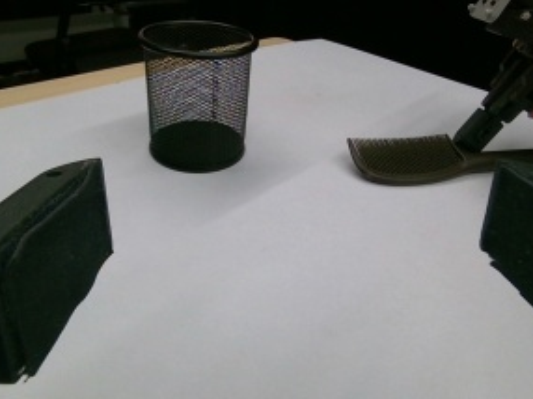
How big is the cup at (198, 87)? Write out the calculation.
Actual size ≈ 12.7 cm
Opposite edges: (198, 21), (198, 172)
Size in the image = 172 - 21 = 151 px
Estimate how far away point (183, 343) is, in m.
0.201
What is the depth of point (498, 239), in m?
0.095
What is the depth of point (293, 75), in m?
0.541
